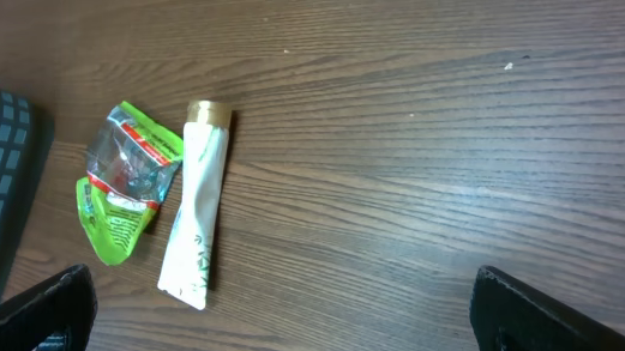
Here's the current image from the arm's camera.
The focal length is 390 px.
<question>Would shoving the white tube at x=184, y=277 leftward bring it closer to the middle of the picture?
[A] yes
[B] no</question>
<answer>B</answer>
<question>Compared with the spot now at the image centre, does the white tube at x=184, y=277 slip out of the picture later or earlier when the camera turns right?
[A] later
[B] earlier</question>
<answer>B</answer>
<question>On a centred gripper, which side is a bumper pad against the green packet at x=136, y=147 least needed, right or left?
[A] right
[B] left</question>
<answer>A</answer>
